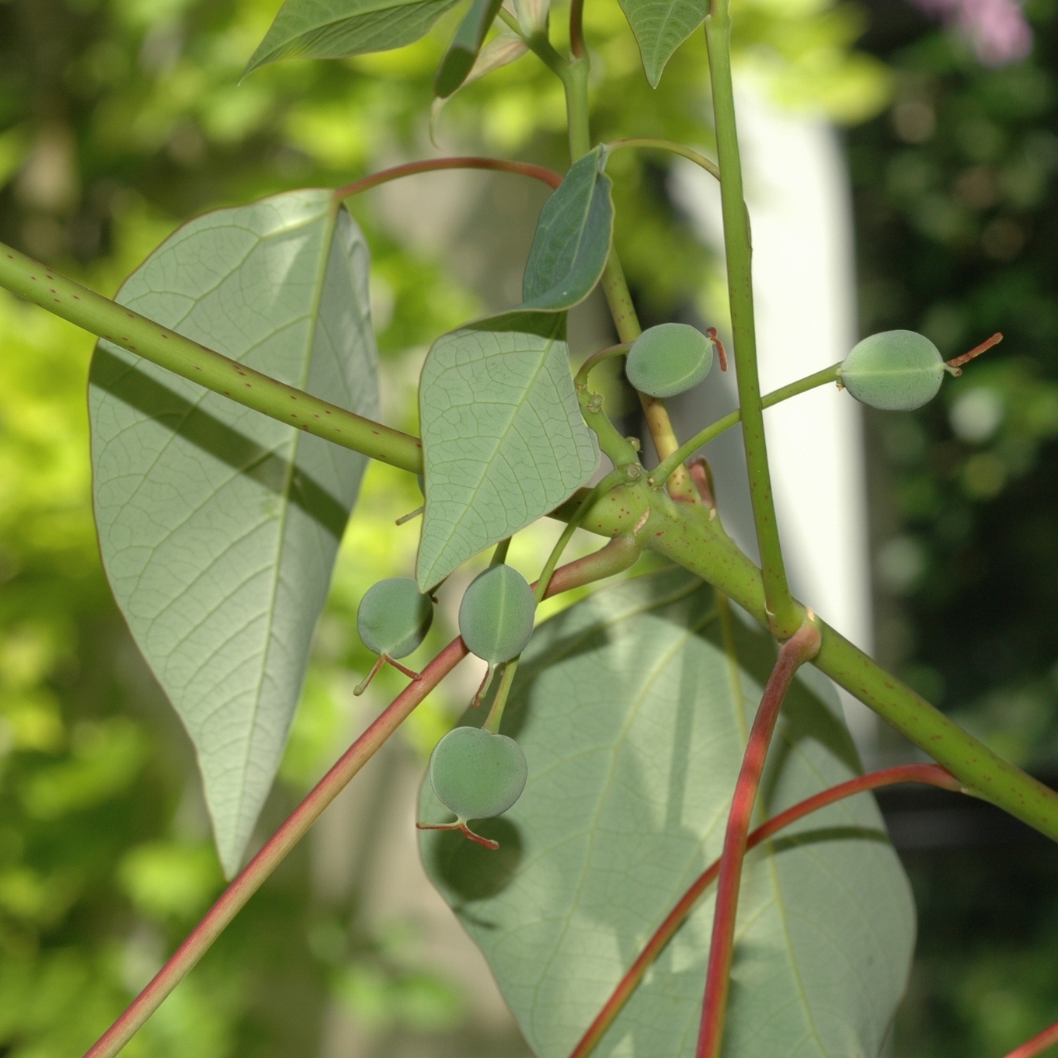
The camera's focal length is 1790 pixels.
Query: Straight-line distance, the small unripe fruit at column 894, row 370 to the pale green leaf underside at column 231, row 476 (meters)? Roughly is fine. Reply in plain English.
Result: That's roughly 0.08 m.
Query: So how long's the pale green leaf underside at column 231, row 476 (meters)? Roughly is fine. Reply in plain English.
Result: Probably 0.08 m.
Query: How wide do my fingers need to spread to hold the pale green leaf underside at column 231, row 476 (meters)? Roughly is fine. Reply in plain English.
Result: I'd estimate 0.03 m.
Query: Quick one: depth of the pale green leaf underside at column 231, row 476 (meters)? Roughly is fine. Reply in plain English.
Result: Roughly 0.21 m.
